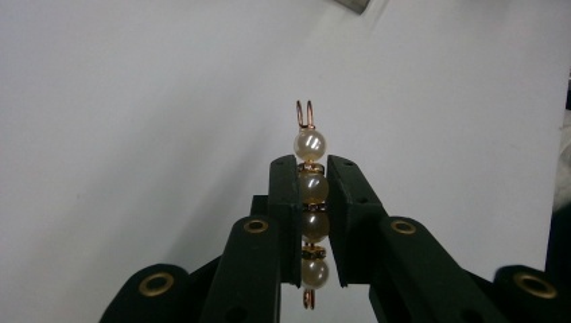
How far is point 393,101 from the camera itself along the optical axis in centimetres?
20.3

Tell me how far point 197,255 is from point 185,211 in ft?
0.081

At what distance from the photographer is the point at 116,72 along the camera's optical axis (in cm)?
19.0

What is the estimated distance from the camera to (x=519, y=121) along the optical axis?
0.682 feet

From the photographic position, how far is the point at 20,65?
185 mm

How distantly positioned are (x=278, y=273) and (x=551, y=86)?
10.90 inches

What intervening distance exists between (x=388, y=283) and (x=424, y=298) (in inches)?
0.72

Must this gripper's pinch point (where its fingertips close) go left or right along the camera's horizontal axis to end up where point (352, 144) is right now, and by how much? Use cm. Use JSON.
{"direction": "right", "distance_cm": 3.3}

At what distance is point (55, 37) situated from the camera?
19.5cm

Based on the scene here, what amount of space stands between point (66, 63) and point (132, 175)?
9.3 centimetres

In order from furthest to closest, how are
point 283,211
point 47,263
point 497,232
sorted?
point 497,232, point 47,263, point 283,211

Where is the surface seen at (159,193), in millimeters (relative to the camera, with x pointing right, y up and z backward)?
(-70, -18, -164)

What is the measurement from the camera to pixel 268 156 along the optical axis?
0.179m

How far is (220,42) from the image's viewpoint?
207 mm

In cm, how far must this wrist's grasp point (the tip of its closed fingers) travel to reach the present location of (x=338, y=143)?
8.1

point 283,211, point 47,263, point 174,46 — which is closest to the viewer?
point 283,211

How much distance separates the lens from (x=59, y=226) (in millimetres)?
153

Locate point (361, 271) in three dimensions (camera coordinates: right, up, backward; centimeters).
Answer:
(2.1, -2.9, -7.7)

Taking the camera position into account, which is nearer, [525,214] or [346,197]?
[346,197]

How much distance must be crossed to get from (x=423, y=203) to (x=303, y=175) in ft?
0.393

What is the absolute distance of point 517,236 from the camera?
176mm

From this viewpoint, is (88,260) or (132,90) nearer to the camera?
(88,260)

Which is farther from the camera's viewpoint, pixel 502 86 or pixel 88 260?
pixel 502 86

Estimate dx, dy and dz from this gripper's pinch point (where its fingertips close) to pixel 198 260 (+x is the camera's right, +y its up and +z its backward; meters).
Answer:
(-0.056, -0.046, -0.041)

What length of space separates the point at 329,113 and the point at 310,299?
129mm

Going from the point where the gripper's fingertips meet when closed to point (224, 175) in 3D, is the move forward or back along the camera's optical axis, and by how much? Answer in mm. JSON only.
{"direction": "forward", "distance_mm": 59}

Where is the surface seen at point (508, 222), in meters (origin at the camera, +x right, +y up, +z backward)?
(0.138, -0.038, -0.178)
